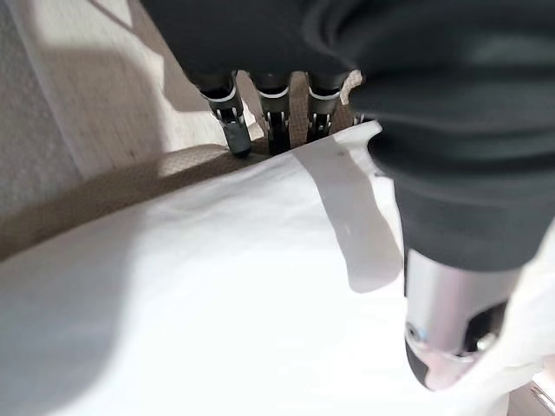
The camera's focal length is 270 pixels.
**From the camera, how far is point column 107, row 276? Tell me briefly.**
Around 0.112 meters.

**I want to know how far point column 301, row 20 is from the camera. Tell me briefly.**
0.055 meters or so.

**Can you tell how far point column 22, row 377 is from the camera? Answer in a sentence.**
It's about 0.103 meters away.

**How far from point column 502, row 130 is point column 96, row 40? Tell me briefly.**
0.167 meters or so.

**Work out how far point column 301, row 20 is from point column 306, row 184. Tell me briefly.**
About 0.075 meters.

